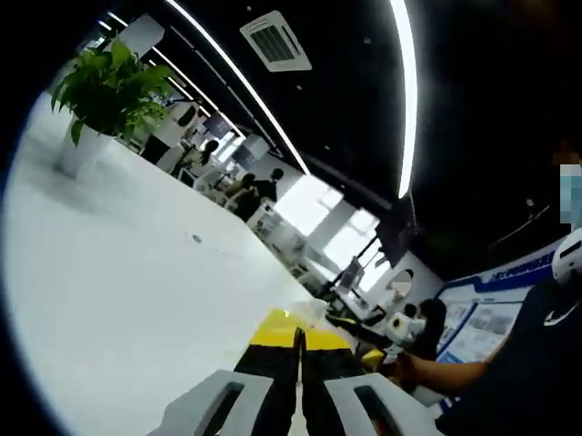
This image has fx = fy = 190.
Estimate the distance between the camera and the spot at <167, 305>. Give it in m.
Roughly 0.26m
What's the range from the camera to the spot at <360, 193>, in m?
Roughly 4.36m
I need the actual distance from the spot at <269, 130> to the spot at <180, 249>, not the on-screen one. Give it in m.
Roughly 6.02m
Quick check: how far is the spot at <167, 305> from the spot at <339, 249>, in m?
Roughly 4.96m
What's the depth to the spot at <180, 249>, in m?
Roughly 0.43m
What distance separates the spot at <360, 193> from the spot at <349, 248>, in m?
Roughly 1.49m
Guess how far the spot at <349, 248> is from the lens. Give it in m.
Roughly 4.98m
